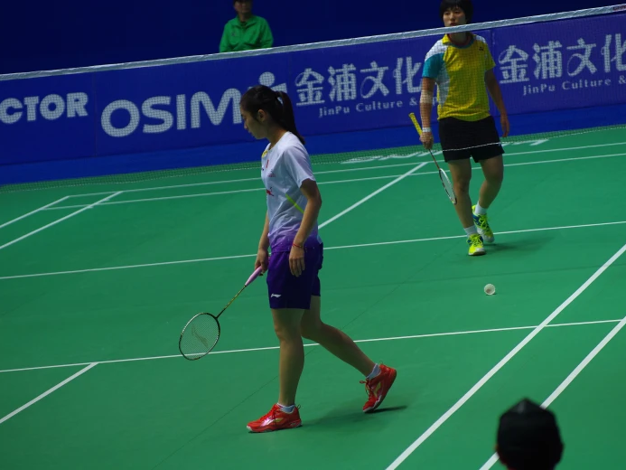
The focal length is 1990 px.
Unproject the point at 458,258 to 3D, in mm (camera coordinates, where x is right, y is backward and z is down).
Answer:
(1389, -19006, 220)

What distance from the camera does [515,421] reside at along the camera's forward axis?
5.31 m

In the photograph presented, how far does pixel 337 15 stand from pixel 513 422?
35.4 m

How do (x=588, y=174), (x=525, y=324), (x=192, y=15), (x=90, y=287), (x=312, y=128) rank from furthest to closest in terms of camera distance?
(x=192, y=15)
(x=312, y=128)
(x=588, y=174)
(x=90, y=287)
(x=525, y=324)

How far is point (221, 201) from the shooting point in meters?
26.8

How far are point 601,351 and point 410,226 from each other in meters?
8.63

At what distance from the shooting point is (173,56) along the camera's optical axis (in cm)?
4076

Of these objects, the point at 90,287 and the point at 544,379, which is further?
the point at 90,287

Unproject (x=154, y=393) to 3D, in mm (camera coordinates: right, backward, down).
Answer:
(-1127, -14098, 1124)

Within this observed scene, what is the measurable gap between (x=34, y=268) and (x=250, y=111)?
10880 mm

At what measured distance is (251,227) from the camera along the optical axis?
2357 cm

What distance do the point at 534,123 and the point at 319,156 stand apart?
12.5 ft

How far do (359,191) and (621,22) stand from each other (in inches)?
159

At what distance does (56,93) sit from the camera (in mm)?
30461

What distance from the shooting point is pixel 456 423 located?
11701mm

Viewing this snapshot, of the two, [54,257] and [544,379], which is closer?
[544,379]

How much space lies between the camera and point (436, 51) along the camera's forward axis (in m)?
18.4

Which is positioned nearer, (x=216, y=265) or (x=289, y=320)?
(x=289, y=320)

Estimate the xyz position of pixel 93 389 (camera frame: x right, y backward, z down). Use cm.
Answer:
(-161, -1458, 113)

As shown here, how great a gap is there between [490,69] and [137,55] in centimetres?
2351

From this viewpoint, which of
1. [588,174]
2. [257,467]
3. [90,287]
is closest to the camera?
[257,467]

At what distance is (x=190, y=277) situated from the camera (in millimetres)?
19985

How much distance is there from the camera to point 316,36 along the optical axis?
40.6m
